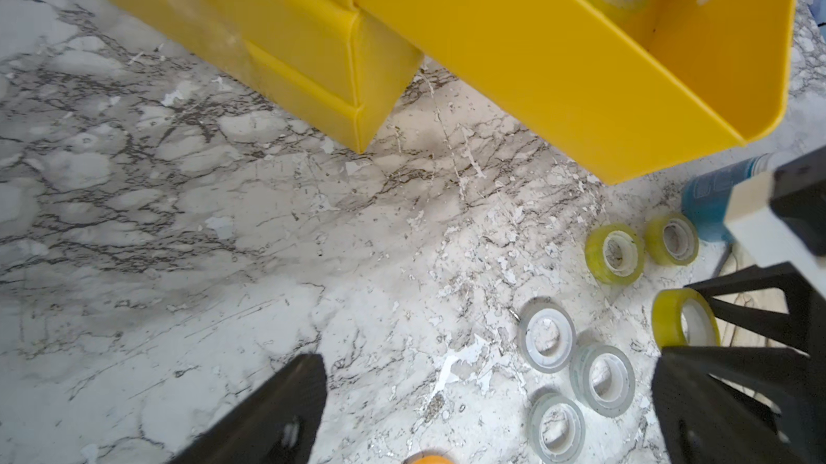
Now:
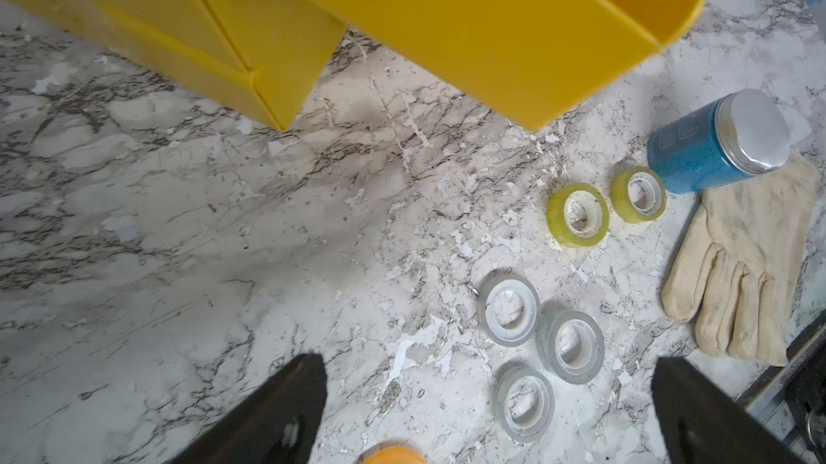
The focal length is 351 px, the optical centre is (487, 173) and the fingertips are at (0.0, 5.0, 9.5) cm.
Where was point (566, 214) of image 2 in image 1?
[604, 251]
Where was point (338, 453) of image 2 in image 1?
[385, 456]
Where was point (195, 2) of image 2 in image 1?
[347, 59]
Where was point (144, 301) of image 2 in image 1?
[233, 294]
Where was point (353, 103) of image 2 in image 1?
[419, 133]
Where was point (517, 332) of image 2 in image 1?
[552, 359]
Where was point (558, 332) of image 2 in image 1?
[592, 364]
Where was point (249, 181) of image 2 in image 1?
[327, 195]
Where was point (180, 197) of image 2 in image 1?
[270, 205]
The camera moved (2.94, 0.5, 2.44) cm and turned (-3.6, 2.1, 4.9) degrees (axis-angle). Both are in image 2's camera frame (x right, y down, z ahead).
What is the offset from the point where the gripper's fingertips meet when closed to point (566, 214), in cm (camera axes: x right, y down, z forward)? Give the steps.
Same point in image 1: (604, 251)
Lens distortion: small
With the camera's turn undone = (604, 251) rotated by (3.6, -2.1, -4.9) degrees = (594, 218)
Parallax in x = 594 - 566 = 28 px
Pixels from centre = 594 - 487 = 107 px
Depth = (focal length * move right - pixels from centre * move ahead) / parallax = (351 * 2.94 - 107 * 2.44) / 28 = (1031.94 - 261.08) / 28 = 770.86 / 28 = 27.5 cm
Right of the camera ~ 6.2 cm
Down from the camera ~ 3.0 cm
From the fingertips = (right, down, depth) - fingertips = (6.2, 3.0, 27.5) - (0.0, 5.0, 9.5) = (6.2, -2.0, 18.0) cm
Between the fingers? no
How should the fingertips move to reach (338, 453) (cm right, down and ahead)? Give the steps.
Same point in image 1: (385, 456)
Lens distortion: small
With the camera's turn undone = (385, 456) rotated by (3.6, -2.1, -4.9) degrees = (399, 432)
Parallax in x = 399 - 338 = 61 px
Pixels from centre = 399 - 487 = -88 px
Depth = (focal length * move right - pixels from centre * move ahead) / parallax = (351 * 2.94 - (-88) * 2.44) / 61 = (1031.94 - (-214.72)) / 61 = 1246.66 / 61 = 20.4 cm
Right of the camera ~ -8.7 cm
Down from the camera ~ 15.3 cm
From the fingertips = (right, down, depth) - fingertips = (-8.7, 15.3, 20.4) - (0.0, 5.0, 9.5) = (-8.7, 10.3, 10.9) cm
Between the fingers? no
